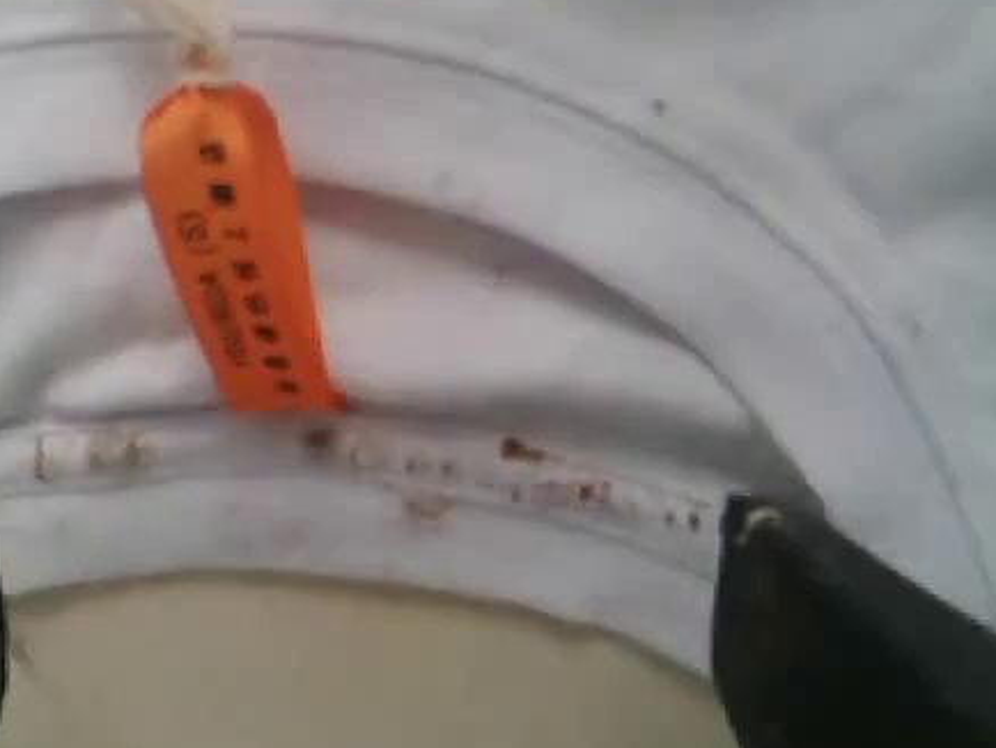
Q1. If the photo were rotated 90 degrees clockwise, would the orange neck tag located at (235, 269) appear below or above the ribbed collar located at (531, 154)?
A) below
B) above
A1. B

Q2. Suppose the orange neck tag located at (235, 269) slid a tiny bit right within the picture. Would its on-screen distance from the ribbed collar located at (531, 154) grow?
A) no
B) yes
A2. A

